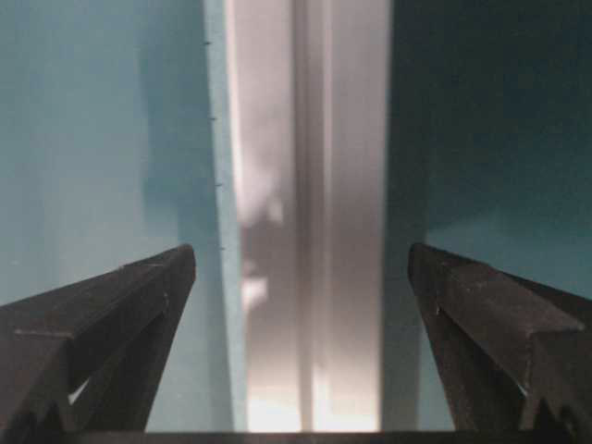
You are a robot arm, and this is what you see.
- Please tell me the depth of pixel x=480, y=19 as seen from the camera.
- Approximately 0.160 m.
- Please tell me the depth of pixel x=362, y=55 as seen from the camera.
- Approximately 0.111 m.
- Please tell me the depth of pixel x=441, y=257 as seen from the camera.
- Approximately 0.135 m.
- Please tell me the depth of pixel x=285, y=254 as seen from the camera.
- Approximately 0.124 m.
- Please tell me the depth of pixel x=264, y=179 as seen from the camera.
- Approximately 0.119 m.
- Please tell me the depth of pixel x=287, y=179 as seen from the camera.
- Approximately 0.119 m.
